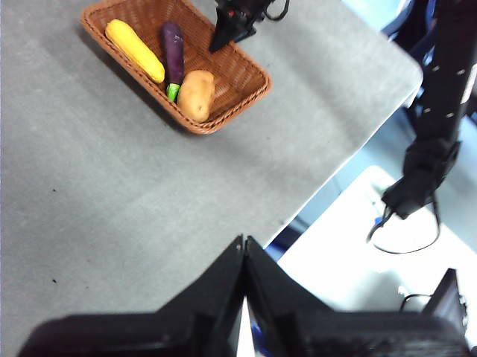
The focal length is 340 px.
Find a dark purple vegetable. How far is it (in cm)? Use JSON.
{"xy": [171, 33], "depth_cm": 60.9}
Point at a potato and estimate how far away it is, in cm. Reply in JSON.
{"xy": [197, 88], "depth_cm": 54.6}
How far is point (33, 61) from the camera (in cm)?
54.3
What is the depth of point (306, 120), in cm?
66.4
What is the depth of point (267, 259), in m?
0.108
